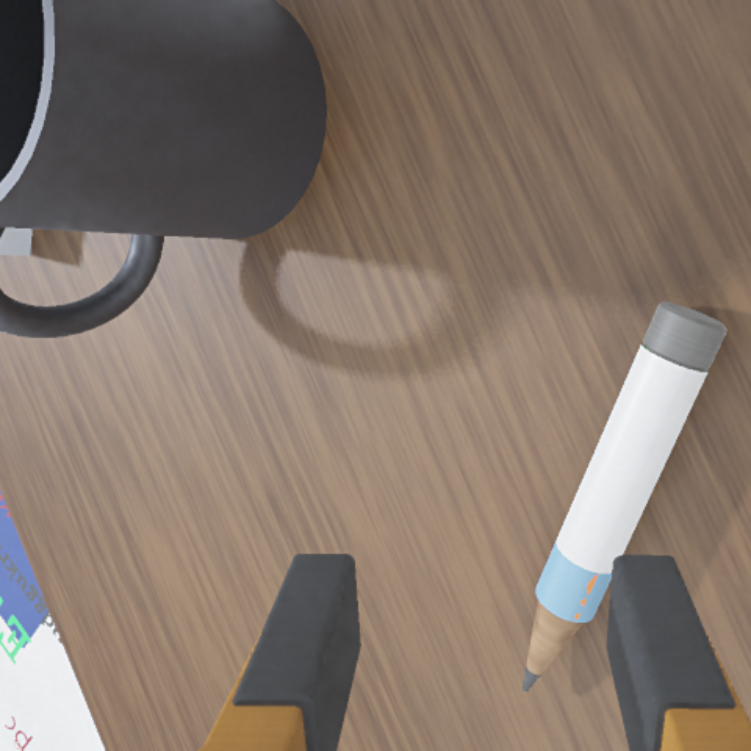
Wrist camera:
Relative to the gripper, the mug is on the left.
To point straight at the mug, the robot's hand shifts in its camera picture up.
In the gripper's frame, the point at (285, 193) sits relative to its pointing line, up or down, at 5.3 centimeters up.
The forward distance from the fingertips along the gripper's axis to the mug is 8.0 centimeters.
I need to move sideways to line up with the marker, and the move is 3.6 centimeters right.
